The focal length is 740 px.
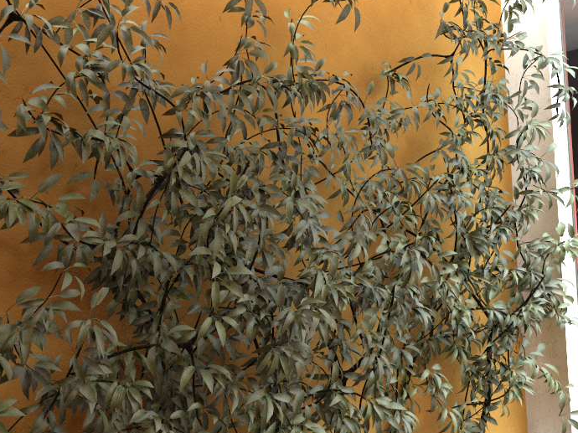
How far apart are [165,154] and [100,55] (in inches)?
13.5

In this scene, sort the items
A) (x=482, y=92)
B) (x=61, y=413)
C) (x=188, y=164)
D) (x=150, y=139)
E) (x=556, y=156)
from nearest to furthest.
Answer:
(x=61, y=413) < (x=188, y=164) < (x=150, y=139) < (x=482, y=92) < (x=556, y=156)

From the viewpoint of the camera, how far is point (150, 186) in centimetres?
253

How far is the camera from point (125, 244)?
212 centimetres

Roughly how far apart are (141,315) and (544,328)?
215 centimetres

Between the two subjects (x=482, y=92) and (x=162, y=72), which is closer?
(x=162, y=72)

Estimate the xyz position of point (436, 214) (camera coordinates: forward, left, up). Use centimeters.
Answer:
(306, -61, 1)

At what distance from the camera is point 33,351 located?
227cm

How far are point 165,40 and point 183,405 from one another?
4.06 ft

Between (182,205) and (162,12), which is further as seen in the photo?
(162,12)

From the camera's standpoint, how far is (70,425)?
2.34 meters

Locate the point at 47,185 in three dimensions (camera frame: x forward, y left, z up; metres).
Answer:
(2.04, 0.66, 0.08)

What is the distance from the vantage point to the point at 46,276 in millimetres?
2308

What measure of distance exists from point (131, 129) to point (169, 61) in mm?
289

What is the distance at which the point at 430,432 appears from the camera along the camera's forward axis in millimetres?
3300

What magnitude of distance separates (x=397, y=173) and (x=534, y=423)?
186 centimetres

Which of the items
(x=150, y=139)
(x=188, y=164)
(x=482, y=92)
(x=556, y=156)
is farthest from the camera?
(x=556, y=156)

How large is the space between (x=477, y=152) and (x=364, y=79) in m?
0.78

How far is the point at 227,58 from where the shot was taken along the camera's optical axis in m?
2.73

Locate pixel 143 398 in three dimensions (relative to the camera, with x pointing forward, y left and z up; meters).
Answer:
(2.49, 0.49, -0.61)

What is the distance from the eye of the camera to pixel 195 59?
104 inches

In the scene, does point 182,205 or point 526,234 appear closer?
point 182,205

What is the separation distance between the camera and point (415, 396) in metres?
3.25
